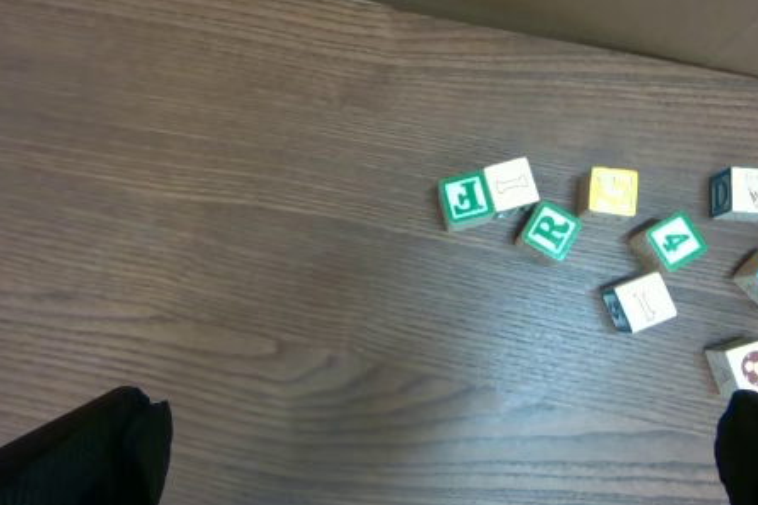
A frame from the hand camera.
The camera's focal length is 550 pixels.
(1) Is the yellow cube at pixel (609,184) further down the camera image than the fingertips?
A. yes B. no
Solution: B.
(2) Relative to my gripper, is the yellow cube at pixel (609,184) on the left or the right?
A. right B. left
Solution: A.
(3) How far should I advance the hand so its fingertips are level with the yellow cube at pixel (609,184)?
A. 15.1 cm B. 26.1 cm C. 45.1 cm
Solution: B.
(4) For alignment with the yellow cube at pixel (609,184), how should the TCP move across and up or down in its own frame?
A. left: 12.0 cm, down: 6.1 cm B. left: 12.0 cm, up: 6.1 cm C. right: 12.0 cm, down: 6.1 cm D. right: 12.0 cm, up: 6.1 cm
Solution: C.
